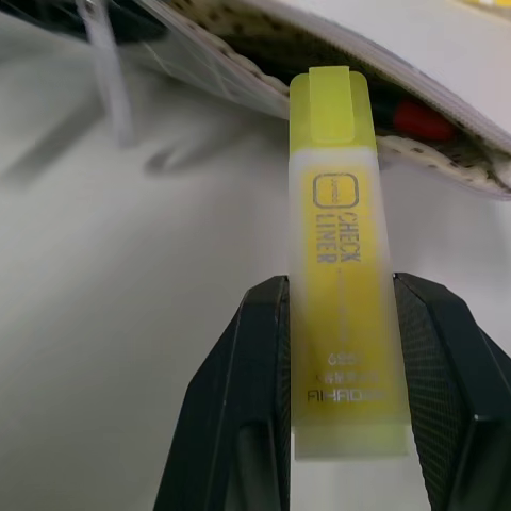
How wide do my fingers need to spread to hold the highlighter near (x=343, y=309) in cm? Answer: Approximately 2.2cm.
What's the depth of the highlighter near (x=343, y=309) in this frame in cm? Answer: Approximately 8.9cm.
